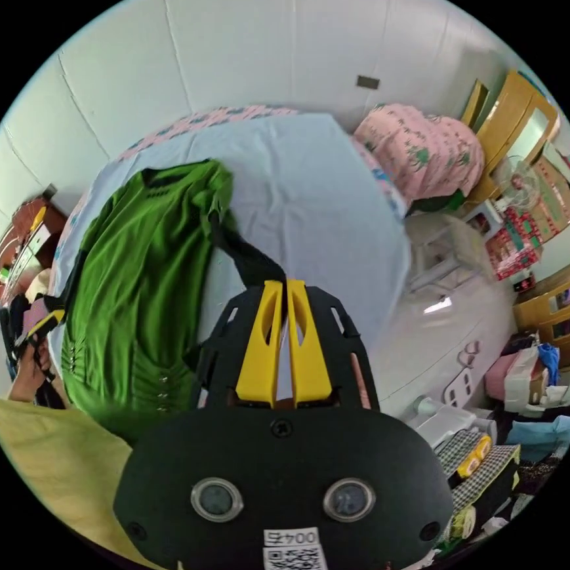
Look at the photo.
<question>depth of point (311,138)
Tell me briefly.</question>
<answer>The distance between the lens and point (311,138) is 46.9 centimeters.</answer>
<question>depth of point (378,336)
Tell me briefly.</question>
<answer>The distance between the lens and point (378,336) is 29.1 centimeters.</answer>
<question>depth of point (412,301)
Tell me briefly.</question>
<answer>The distance between the lens and point (412,301) is 111.4 centimeters.</answer>
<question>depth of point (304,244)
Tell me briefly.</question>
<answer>The distance between the lens and point (304,244) is 34.5 centimeters.</answer>
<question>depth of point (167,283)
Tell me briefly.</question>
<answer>The distance between the lens and point (167,283) is 31.5 centimeters.</answer>
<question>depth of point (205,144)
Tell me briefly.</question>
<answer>The distance between the lens and point (205,144) is 48.0 centimeters.</answer>
